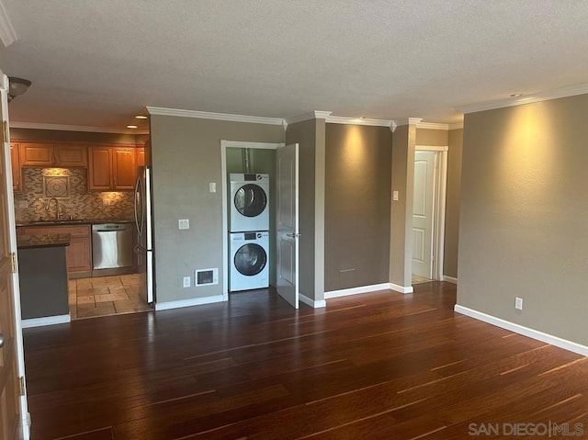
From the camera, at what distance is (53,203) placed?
663 centimetres

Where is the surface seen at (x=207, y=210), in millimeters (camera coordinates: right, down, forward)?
(-1097, -116, 4992)

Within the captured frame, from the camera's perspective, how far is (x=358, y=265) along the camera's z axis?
18.1 feet

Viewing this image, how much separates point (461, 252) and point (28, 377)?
4.42 metres

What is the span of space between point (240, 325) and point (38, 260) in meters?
2.28

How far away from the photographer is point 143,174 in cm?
466

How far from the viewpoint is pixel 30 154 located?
616cm

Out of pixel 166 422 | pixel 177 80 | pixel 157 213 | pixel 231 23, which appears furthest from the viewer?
pixel 157 213

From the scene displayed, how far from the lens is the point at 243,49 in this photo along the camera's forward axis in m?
2.51

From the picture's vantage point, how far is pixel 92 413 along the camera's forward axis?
2625 millimetres

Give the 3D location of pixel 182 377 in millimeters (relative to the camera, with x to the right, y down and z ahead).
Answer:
(-884, 1244, 3129)

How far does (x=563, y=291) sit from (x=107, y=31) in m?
4.20

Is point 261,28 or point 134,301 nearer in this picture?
point 261,28

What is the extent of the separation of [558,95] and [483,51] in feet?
5.22

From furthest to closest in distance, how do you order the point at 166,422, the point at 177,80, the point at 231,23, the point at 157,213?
the point at 157,213 > the point at 177,80 > the point at 166,422 > the point at 231,23

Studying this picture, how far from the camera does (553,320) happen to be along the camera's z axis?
3.75 metres

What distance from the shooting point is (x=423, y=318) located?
14.8ft

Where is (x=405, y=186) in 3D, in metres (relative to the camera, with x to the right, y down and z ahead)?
(1.52, -0.45, 5.39)

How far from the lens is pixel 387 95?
3.85 meters

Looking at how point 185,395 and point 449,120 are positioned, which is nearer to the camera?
point 185,395

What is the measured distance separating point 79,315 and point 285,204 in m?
2.77

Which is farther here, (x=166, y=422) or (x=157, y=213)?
(x=157, y=213)

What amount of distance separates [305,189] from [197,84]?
2.00 m
